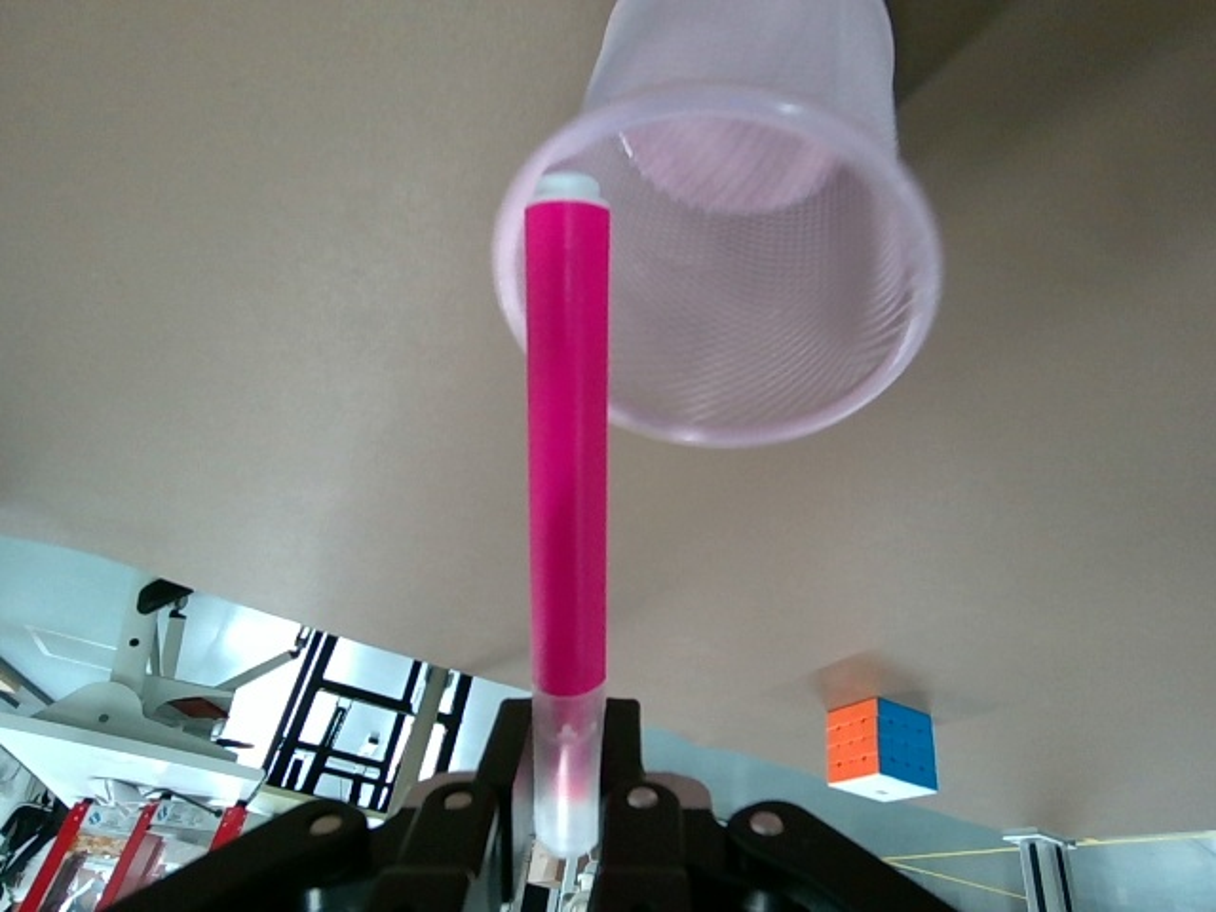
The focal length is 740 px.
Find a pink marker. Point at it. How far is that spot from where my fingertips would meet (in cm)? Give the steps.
Where the fingertips would meet: pixel (567, 742), depth: about 16.4 cm
Pink marker: pixel (567, 213), depth: about 10.4 cm
Forward = object depth - fingertip depth = 10.4 - 16.4 = -6.0 cm
Right of the fingertips: about 0.4 cm
Down from the fingertips: about -9.8 cm
Distance = sqrt(forward^2 + right^2 + down^2) = sqrt((-6.0)^2 + 0.4^2 + (-9.8)^2) = 11.5 cm
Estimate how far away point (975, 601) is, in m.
0.423
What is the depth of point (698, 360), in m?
0.180
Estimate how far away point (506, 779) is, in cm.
12.7
